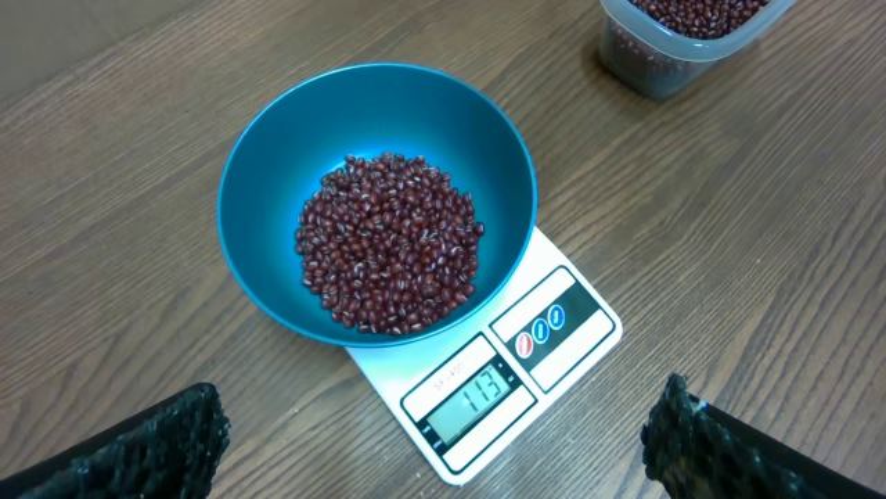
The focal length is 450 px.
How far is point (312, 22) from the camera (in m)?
0.42
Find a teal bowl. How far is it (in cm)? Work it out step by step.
Location: (367, 110)
Opposite edges: (377, 64), (377, 345)
Apparent size = 345 - 64 = 281 px
Physical size ~ 16.4 cm
Depth = focal length * physical size / apparent size = 450 * 16.4 / 281 = 26.3 cm
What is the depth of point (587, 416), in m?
0.29
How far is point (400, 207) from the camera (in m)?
0.28
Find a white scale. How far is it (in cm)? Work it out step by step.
Location: (465, 383)
Opposite edges: (398, 422), (586, 281)
Apparent size = sqrt((586 - 398)**2 + (422 - 281)**2) = 235 px
Physical size ~ 15.1 cm
Depth = focal length * physical size / apparent size = 450 * 15.1 / 235 = 28.9 cm
